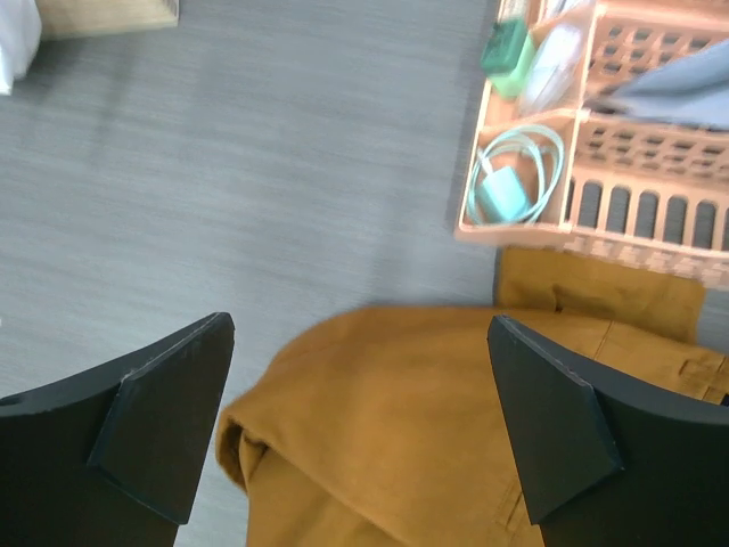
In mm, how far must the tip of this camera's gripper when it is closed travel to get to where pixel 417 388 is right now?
155

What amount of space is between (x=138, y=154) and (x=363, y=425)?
0.327 m

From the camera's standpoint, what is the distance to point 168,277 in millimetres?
399

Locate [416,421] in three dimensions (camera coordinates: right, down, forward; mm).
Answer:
(31, 93, 279)

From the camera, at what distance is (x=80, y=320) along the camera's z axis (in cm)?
39.9

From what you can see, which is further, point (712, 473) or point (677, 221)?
point (677, 221)

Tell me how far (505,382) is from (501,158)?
26.7cm

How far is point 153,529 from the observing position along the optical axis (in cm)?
9.6

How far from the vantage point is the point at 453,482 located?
0.266m

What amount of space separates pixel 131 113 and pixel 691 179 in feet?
1.648

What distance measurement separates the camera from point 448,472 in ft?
0.878

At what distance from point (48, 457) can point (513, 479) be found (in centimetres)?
25.8

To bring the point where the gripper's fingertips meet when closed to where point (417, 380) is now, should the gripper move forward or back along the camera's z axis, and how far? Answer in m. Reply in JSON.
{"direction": "forward", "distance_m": 0.142}

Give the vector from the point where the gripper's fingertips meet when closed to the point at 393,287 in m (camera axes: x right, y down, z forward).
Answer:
(0.026, -0.005, 0.236)

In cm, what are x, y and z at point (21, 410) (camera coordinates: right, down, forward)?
(-5.2, 2.1, 6.6)

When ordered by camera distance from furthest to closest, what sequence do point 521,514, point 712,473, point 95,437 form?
point 521,514, point 95,437, point 712,473

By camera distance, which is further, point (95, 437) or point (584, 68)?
point (584, 68)

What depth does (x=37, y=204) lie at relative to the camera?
41.6 centimetres

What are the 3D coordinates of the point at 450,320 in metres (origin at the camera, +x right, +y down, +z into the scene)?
(0.065, 0.037, 0.344)

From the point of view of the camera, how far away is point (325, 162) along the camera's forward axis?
40.4cm

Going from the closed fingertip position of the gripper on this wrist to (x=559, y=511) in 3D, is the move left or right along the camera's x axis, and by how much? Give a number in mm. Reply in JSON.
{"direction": "right", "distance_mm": 45}

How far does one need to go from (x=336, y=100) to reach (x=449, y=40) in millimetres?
119

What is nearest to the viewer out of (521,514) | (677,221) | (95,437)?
(95,437)

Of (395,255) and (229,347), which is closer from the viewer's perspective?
(229,347)

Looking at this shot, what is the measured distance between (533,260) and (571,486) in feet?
0.973

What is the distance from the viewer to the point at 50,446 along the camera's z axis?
6.5 centimetres

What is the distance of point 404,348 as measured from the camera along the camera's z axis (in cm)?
30.8
